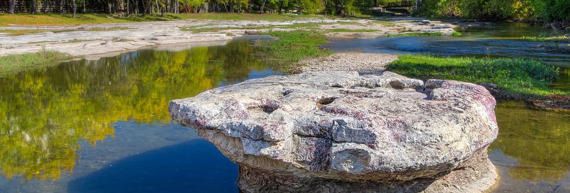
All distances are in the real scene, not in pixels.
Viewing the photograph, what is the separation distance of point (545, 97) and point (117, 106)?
1182 centimetres

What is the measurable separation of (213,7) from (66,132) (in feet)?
227

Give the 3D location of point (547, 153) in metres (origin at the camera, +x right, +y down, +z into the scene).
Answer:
(4.82, 1.05, 8.65)

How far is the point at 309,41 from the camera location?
31.6m

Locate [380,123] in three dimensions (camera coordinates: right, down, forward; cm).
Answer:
(114, 32, 567)

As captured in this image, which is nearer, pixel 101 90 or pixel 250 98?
pixel 250 98

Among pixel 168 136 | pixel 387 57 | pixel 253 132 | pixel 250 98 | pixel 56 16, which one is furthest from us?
pixel 56 16

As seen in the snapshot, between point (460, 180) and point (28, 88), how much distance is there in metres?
13.7

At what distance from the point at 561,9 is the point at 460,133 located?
24.0m

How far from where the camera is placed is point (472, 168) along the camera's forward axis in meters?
7.05

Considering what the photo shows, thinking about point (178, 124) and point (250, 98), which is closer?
point (250, 98)

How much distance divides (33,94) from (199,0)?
168 feet

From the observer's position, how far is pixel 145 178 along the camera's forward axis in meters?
7.67

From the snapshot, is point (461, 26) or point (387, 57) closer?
point (387, 57)

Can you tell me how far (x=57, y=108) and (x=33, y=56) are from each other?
10586mm

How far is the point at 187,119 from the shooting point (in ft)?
20.3

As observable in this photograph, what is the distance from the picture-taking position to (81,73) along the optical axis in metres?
18.7

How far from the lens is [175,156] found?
8602 mm

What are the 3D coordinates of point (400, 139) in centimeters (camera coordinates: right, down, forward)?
(136, 50, 554)

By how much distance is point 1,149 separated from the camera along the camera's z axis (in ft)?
29.6

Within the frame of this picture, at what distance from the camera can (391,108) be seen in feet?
20.4

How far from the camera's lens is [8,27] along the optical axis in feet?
127

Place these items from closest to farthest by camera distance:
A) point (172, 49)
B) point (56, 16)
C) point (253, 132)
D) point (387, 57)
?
point (253, 132)
point (387, 57)
point (172, 49)
point (56, 16)
